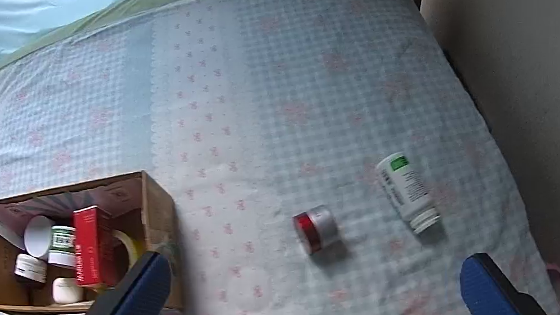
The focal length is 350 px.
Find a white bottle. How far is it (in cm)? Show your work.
Location: (408, 193)
Opposite edges: (386, 157), (428, 230)
Size in pixels = √((428 - 386)² + (230 - 157)²) = 84 px
Physical size ≈ 11.0 cm
Distance from the camera = focal length × physical size / size in pixels = 350 × 11.0 / 84 = 45.8 cm
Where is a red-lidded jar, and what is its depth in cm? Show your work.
Location: (316, 229)
Opposite edges: (298, 237), (336, 222)
Size in pixels = √((336 - 298)² + (237 - 222)²) = 41 px
Physical size ≈ 4.9 cm
Distance from the camera = focal length × physical size / size in pixels = 350 × 4.9 / 41 = 41.8 cm
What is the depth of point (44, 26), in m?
0.866
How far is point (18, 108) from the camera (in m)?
0.565
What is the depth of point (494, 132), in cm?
69.5
